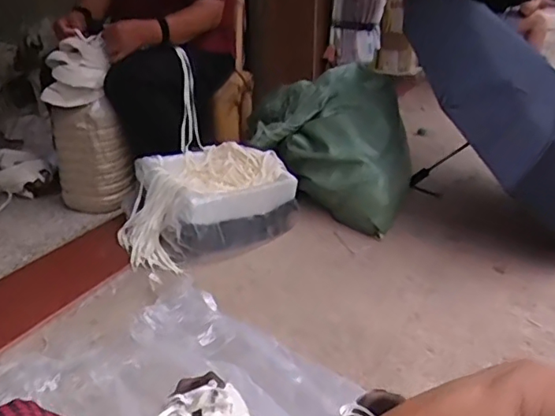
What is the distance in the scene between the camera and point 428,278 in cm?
138.0

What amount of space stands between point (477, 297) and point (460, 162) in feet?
2.193

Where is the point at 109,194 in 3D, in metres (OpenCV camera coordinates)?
(-0.441, -0.036, 1.476)

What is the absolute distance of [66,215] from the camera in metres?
1.485

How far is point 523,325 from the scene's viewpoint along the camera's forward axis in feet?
4.164

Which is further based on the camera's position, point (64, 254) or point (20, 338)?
point (64, 254)

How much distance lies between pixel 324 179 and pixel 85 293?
65.9 cm

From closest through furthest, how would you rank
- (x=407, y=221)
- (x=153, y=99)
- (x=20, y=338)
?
(x=20, y=338), (x=153, y=99), (x=407, y=221)

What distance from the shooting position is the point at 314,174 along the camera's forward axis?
149.1 cm

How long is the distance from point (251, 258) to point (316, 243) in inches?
7.59

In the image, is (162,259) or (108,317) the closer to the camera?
(108,317)

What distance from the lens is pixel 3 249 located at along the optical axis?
1.347 metres

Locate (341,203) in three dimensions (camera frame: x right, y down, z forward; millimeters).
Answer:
(176, -12, 1504)

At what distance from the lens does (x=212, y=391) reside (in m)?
0.777

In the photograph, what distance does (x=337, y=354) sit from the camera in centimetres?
112.8

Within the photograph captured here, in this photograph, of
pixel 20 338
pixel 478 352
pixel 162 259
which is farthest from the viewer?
pixel 162 259

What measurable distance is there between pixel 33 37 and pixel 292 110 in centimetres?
110.7

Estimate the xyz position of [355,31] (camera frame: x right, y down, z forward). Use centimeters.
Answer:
(26.7, -60.8, 188.3)

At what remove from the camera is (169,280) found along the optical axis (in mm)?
1228

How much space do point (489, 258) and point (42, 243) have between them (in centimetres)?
117.1

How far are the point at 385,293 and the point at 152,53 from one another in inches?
33.32

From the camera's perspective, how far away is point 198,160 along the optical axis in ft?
4.766

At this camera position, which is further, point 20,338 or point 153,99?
point 153,99
